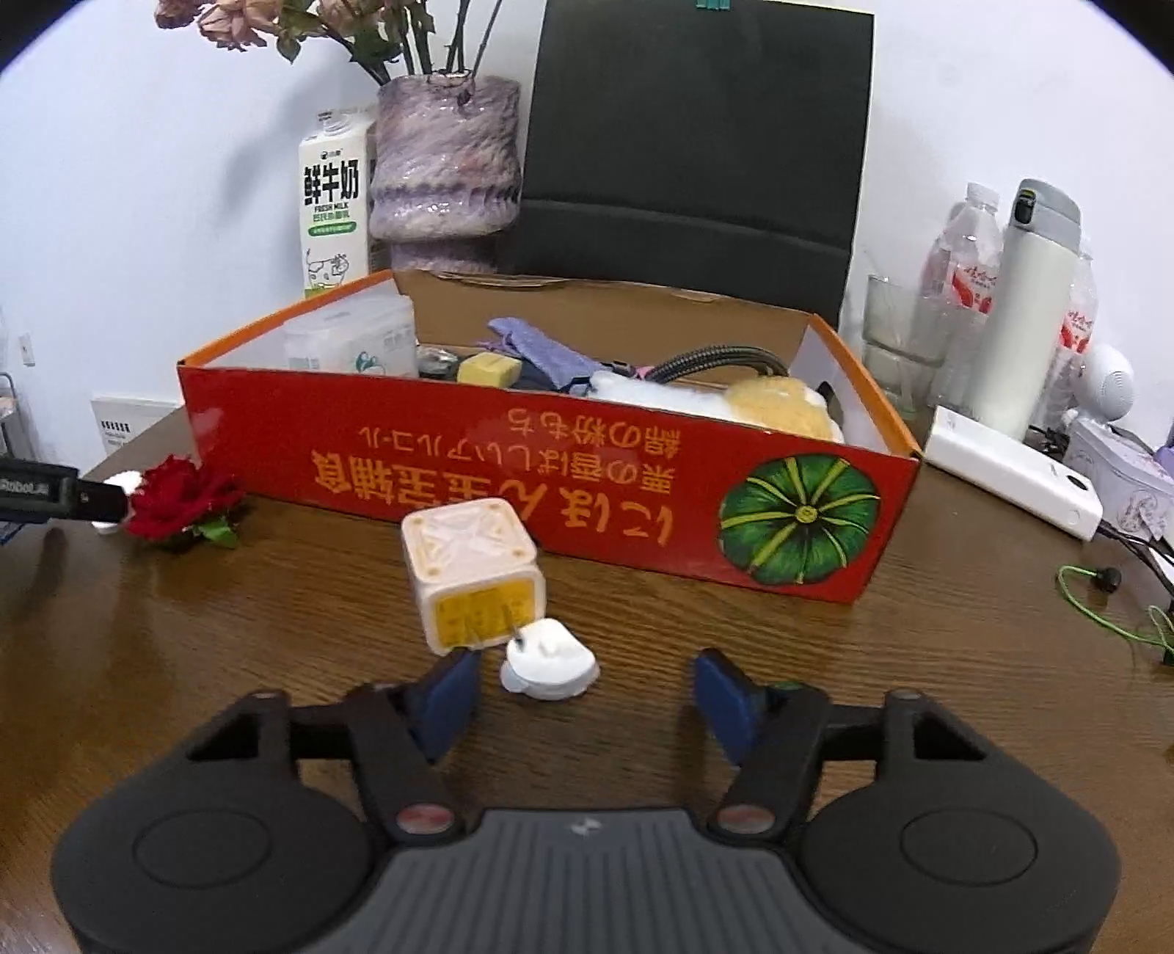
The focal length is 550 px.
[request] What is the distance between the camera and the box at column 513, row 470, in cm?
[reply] Close to 19.9 cm.
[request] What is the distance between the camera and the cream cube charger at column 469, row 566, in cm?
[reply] Close to 16.5 cm.
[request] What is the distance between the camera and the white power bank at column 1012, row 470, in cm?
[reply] Close to 28.9 cm.
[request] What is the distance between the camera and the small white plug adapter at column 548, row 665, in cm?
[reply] Close to 16.1 cm.
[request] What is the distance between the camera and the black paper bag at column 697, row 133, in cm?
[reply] Close to 31.8 cm.
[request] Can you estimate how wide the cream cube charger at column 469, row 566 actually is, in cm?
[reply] Just about 4.0 cm.
